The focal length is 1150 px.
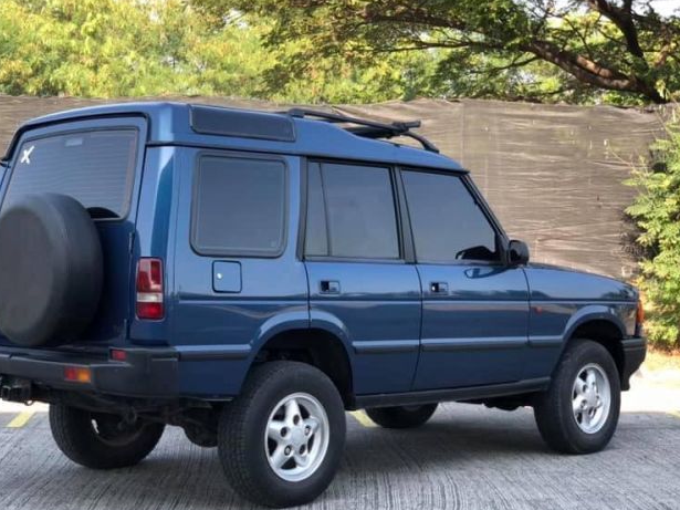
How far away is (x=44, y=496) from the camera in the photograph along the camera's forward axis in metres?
6.33

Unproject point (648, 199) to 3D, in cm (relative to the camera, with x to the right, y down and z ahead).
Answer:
(343, -62, 1291)

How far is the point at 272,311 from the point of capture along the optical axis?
5.88 meters

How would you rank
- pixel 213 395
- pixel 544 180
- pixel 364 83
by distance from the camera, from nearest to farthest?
pixel 213 395 < pixel 544 180 < pixel 364 83

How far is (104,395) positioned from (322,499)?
4.53ft

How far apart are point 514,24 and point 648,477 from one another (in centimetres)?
1486

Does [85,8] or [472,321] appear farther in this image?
[85,8]

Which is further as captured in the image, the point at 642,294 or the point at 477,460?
the point at 642,294

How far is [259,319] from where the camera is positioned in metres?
5.81

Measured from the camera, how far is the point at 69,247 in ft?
18.1

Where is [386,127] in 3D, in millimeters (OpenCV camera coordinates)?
(287, -785, 7116)

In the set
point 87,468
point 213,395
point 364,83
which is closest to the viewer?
point 213,395

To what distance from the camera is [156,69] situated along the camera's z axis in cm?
5440

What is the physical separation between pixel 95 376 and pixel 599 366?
12.7 feet

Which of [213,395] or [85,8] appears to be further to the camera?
[85,8]

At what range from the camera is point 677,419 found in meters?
9.40

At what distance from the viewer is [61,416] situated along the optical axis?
6.94 meters

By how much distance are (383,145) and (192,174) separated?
5.05ft

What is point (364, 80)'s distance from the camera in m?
51.0

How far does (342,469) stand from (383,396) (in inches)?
32.9

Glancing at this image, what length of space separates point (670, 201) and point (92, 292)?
8.62m

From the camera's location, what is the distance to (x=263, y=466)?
5.80 m

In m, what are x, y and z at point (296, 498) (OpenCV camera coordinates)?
(-0.22, 1.27, 5.99)
